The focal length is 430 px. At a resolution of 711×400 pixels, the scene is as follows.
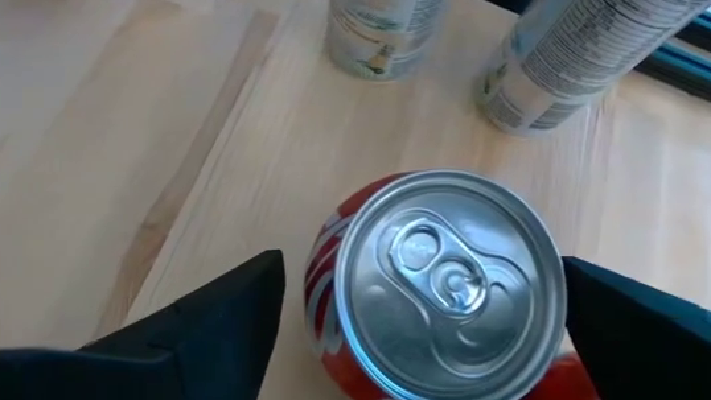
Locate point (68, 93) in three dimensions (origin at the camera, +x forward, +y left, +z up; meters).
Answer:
(0.270, 0.173, 0.065)

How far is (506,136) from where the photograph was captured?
0.250 metres

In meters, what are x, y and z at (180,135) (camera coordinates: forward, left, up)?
(0.271, 0.107, 0.040)

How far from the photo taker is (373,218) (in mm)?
98

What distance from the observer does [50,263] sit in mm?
241

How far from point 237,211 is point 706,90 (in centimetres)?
38.5

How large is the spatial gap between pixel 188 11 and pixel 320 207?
0.590 feet

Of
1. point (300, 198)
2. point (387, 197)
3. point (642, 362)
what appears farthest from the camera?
point (300, 198)

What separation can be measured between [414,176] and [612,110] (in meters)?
0.297

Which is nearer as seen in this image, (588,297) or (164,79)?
(588,297)

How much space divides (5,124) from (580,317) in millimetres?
310

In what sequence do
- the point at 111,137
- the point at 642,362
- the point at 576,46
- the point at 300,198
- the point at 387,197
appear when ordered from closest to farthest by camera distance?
the point at 642,362
the point at 387,197
the point at 576,46
the point at 300,198
the point at 111,137

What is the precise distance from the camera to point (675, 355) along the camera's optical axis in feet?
0.215

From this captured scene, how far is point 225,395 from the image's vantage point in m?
0.076

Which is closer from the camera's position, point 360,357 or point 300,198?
point 360,357

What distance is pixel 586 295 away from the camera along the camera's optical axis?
90 millimetres

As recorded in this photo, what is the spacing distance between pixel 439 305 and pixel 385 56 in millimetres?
162

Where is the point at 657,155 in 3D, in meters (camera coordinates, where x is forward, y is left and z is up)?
(0.314, -0.236, 0.035)

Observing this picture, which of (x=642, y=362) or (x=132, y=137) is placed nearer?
(x=642, y=362)

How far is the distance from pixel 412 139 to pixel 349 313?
16.7cm

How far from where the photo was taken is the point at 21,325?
231 mm

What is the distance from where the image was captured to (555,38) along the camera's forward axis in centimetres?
18.1

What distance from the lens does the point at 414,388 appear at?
90 mm
